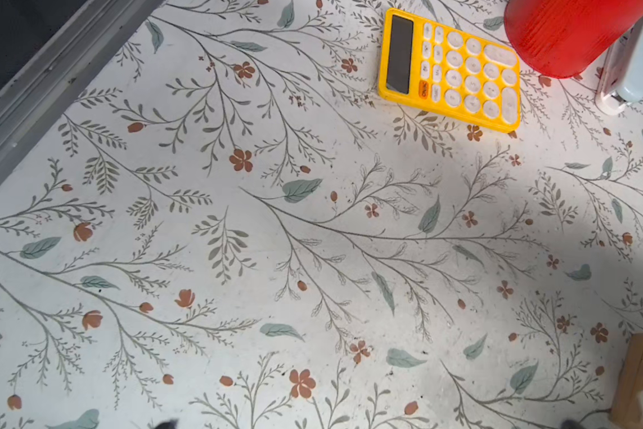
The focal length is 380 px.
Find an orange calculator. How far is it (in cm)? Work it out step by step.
Position in the image: (450, 74)
Endpoints: (382, 52), (520, 89)
Size in pixels = √((520 − 382)² + (89 − 52)²) = 143 px
Actual size ≈ 13.8 cm
Distance = focal length × actual size / size in pixels = 380 × 13.8 / 143 = 36.7 cm
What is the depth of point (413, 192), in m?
0.324
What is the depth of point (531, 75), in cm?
38.4
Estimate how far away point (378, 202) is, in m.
0.315
